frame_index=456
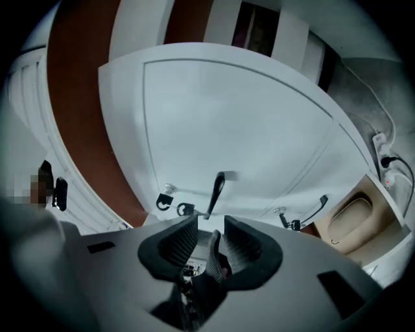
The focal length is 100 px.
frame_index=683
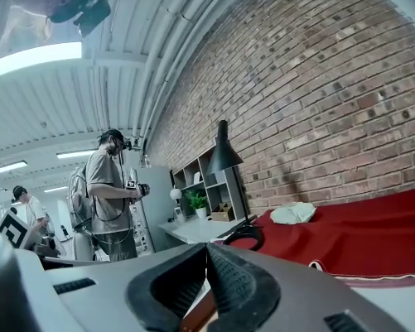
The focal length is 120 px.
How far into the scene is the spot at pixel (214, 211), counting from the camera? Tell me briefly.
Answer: The depth is 96.5 cm.
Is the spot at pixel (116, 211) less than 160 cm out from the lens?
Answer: yes
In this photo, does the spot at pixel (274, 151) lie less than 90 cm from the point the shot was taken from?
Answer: yes
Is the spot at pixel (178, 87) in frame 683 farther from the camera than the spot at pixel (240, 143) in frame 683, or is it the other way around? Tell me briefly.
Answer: It's the spot at pixel (178, 87) in frame 683.
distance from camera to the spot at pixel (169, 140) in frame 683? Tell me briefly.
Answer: The camera is 191.7 cm from the spot at pixel (169, 140) in frame 683.
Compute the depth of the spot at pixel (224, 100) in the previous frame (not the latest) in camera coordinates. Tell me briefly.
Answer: 6.4 cm from the camera.
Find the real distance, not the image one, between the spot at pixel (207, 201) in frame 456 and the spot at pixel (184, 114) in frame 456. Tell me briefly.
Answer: That's roughly 12.1 cm.
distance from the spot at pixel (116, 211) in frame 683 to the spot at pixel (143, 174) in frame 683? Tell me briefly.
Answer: Best guess: 104.4 cm.
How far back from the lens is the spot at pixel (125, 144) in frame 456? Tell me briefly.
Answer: It's about 10.5 cm away.
